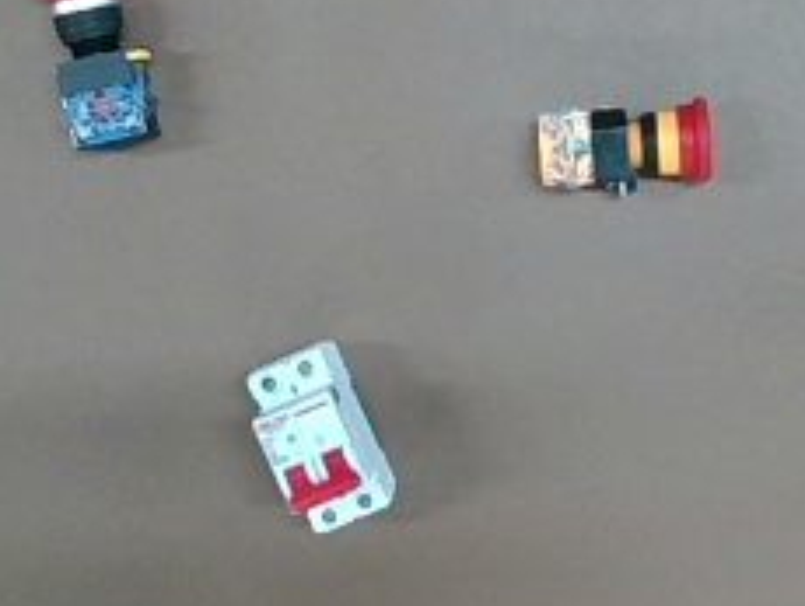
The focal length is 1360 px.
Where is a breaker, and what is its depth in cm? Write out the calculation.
Location: (323, 443)
Edge pixels: (282, 357), (353, 521)
Size in pixels = √((353 - 282)² + (521 - 357)²) = 179 px
Actual size ≈ 7.8 cm
Distance = focal length · actual size / size in pixels = 1360 · 7.8 / 179 = 59.3 cm
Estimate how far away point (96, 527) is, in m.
0.641
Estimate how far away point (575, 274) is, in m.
0.631
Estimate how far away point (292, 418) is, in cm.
57.6
